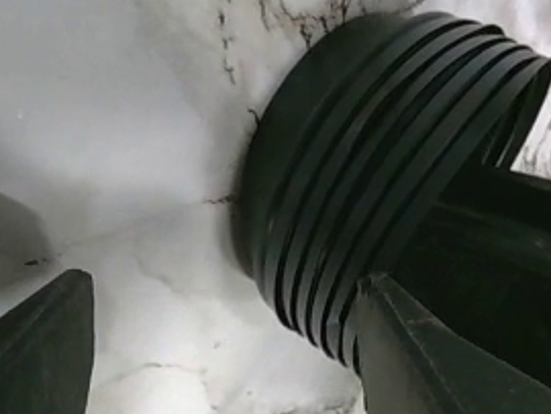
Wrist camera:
What's the camera depth reading for the spot at x=31, y=343 in centimetres? Roughly is fine. -> Approximately 11 centimeters
Quick one: the spot at x=39, y=113 or the spot at x=519, y=296, which is farther out from the camera? -> The spot at x=519, y=296
What's the camera depth reading for the spot at x=225, y=113 in centimetres? Roughly is fine. -> Approximately 17 centimeters
In the actual world, the spot at x=347, y=268 is how far from the spot at x=31, y=343 in centimetres? Roughly is fine. -> Approximately 8 centimeters
Checking: how far is the spot at x=490, y=68 from the spot at x=519, y=296 in centimetres? Roughly is fine. -> Approximately 5 centimeters
